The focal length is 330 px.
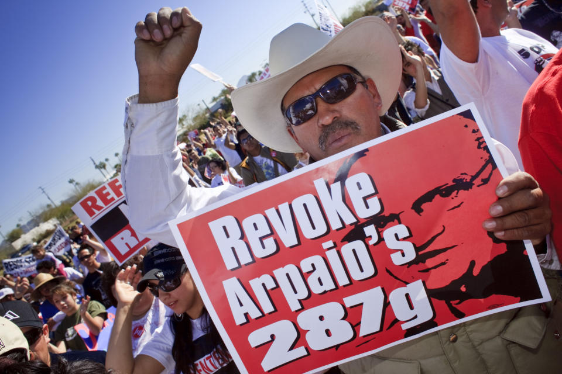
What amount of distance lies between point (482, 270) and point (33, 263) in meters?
9.56

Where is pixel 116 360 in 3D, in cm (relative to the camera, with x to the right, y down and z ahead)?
(-104, 110, 207)

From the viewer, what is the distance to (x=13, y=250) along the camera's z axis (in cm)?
6438

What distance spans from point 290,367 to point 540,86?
1.40 metres

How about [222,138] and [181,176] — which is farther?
[222,138]

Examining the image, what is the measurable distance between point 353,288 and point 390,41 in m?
1.48

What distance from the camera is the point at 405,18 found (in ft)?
23.7

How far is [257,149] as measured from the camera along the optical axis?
5.51 metres

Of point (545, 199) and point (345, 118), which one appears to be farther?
point (345, 118)

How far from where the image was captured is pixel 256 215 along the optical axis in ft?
4.08

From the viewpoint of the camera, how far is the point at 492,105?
81.2 inches

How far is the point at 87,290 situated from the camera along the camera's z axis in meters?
5.54

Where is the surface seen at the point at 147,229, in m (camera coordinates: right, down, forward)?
(-0.64, 0.21, 1.57)

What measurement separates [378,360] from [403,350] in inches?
4.7

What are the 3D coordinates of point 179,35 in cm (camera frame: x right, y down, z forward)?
(-44, -65, 142)

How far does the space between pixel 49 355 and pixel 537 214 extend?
3611 millimetres

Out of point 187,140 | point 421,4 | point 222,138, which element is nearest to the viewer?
point 421,4

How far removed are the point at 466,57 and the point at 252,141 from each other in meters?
3.82

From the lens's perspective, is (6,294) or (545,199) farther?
(6,294)

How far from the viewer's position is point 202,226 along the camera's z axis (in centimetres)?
125

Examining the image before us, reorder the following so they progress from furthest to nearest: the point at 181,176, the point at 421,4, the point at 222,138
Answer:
the point at 222,138 → the point at 421,4 → the point at 181,176

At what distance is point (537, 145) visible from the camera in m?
1.19

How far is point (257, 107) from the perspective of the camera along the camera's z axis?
2055 mm
